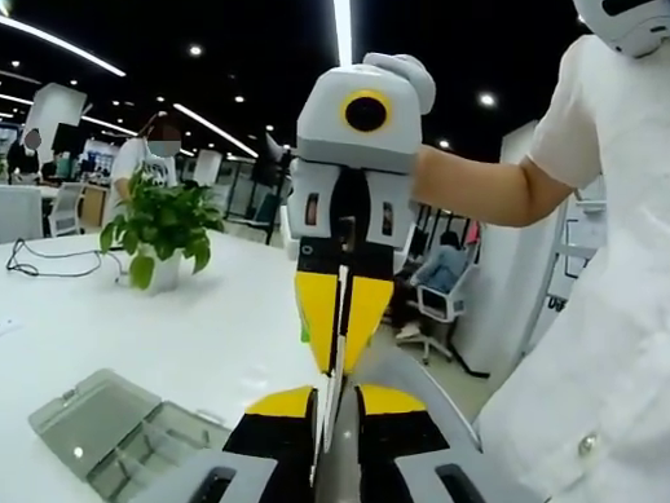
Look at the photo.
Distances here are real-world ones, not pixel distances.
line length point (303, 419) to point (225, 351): 18.4 inches
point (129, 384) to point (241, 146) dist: 228.6 inches
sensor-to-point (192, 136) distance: 197.3 inches
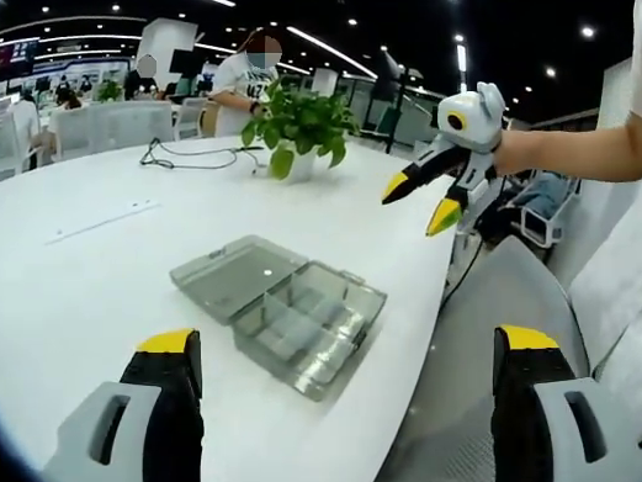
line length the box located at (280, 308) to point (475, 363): 9.3 inches
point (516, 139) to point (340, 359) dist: 13.6 inches
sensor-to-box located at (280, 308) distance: 10.7 inches
